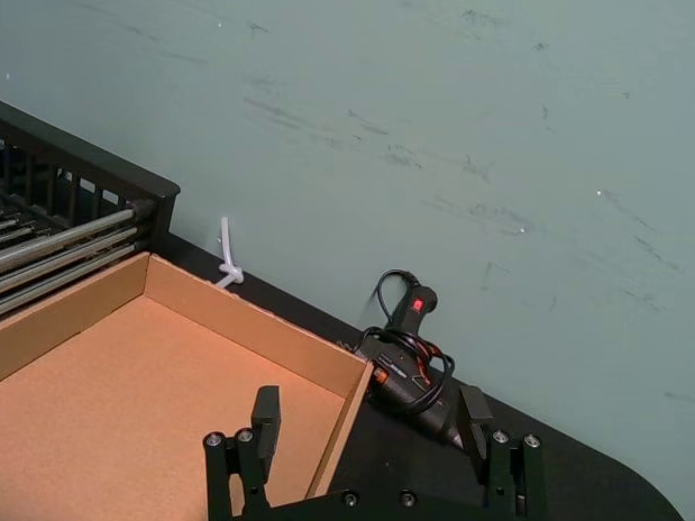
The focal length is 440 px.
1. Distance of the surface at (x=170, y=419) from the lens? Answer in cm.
27.3 cm
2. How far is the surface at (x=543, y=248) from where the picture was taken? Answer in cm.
37.2 cm
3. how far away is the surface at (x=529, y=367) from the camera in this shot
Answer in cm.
41.0 cm
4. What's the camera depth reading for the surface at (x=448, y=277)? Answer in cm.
40.3 cm
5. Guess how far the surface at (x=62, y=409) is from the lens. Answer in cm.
25.5 cm
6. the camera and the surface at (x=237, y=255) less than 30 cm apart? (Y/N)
N
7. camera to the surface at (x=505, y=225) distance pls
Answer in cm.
37.4 cm
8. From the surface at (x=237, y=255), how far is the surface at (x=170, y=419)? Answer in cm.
21.2 cm
